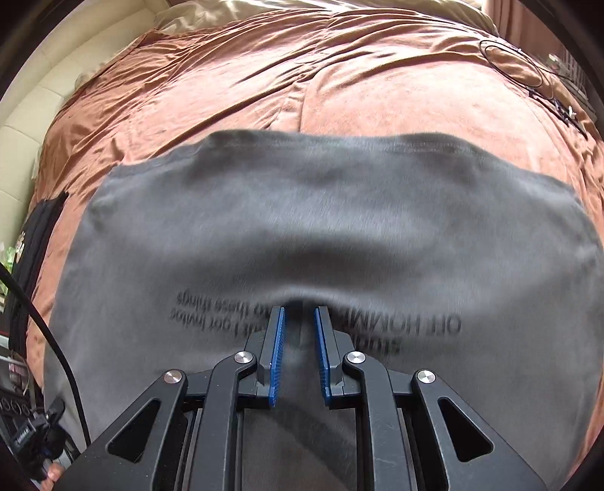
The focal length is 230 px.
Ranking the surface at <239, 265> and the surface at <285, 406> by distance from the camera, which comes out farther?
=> Of the surface at <239, 265> and the surface at <285, 406>, the camera is farther from the surface at <239, 265>.
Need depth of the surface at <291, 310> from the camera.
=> The camera sees the surface at <291, 310> at a depth of 11.3 centimetres.
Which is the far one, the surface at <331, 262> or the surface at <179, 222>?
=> Depth comparison of the surface at <331, 262> and the surface at <179, 222>: the farther is the surface at <179, 222>.
